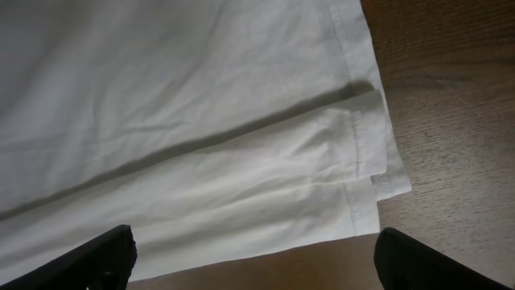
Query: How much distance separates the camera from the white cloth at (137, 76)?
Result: about 0.196 m
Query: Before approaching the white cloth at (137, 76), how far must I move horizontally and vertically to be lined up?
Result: left: 0.090 m and up: 0.036 m
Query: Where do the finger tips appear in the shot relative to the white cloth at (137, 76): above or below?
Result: below
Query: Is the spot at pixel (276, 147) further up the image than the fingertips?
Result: yes
